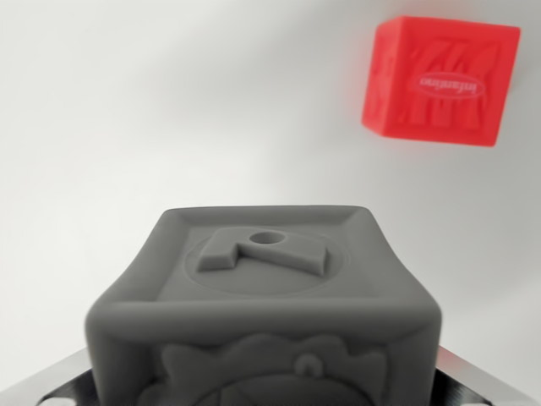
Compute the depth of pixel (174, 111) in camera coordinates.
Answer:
approx. 251 mm
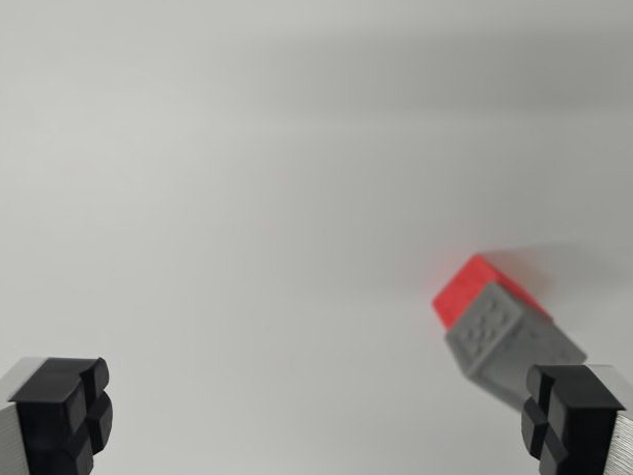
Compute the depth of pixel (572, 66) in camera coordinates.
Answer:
approx. 373 mm
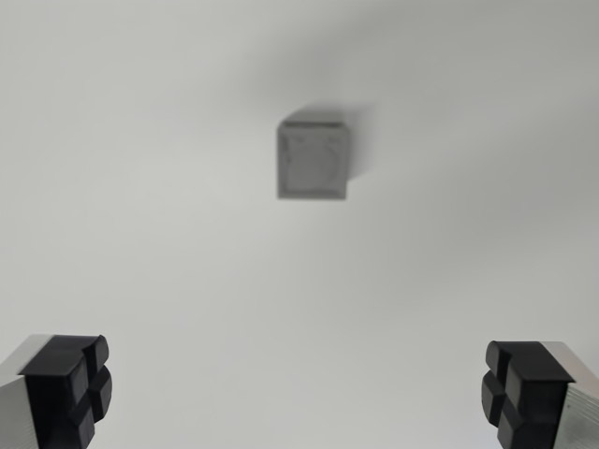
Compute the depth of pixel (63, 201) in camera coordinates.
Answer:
approx. 424 mm
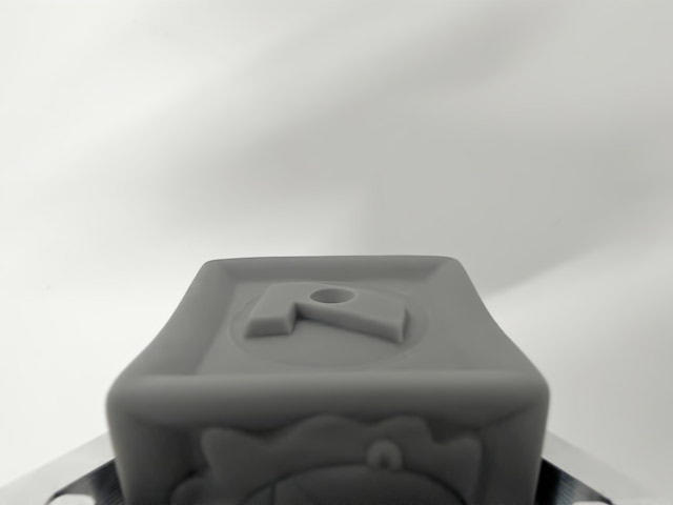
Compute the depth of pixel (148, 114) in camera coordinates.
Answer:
approx. 171 mm
